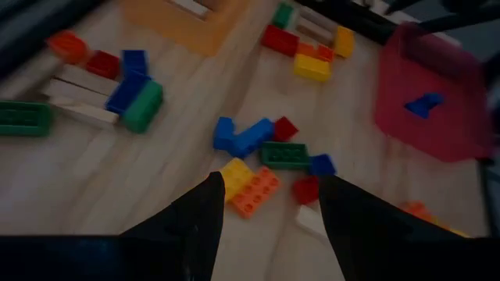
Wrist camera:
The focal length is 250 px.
If the photo were read like a map with north at the top, which of the small blue plastic brick @ [224, 128] or the yellow block @ [311, 67] would be further north?
The yellow block
If the yellow block @ [311, 67] were mistakenly moved to exactly where the small blue plastic brick @ [224, 128] is, would it shift to the left or right?
Left
From the camera's view, to catch the yellow block @ [311, 67] before it topples sideways into the small blue plastic brick @ [224, 128], put the support on its left or right side?
Left
